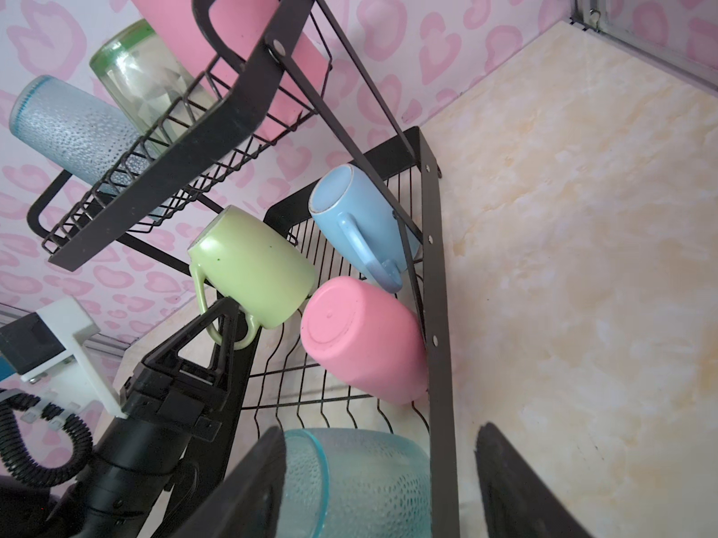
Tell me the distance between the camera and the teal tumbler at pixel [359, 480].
160 mm

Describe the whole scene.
A black two-level wire rack holds mugs and cups in pink, blue, green and clear colours. It stands on a beige, marbled surface in front of a pink wall covering with a heart pattern. A black robot arm with a gripper reaches in from the left, and two dark gripper fingers show at the bottom edge.

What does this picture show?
It shows a black wire rack of colourful mugs and cups on a beige surface, with a robot gripper close to it.

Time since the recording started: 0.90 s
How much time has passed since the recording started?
0.90 s have passed since the recording started.

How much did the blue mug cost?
The photo doesn't show what the blue mug cost, so I can't tell.

